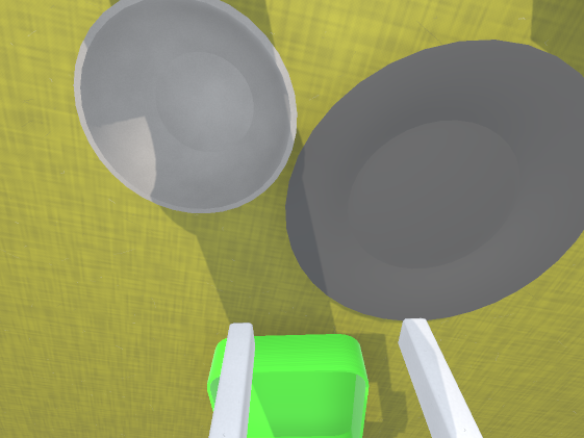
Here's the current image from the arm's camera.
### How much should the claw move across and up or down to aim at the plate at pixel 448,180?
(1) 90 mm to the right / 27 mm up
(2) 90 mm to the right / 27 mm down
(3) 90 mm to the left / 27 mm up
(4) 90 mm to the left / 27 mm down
1

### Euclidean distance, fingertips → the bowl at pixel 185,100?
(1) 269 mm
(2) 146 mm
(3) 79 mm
2

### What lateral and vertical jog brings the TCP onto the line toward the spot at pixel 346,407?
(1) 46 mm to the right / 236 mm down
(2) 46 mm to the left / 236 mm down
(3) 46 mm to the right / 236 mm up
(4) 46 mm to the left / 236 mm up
1

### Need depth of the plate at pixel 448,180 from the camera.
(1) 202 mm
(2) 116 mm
1

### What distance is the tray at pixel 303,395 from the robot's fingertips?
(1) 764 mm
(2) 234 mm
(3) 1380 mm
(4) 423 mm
2

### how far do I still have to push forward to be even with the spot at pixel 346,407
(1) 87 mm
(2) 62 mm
1

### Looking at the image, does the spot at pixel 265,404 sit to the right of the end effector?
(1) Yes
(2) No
2

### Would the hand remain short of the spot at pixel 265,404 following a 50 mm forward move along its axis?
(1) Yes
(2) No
1

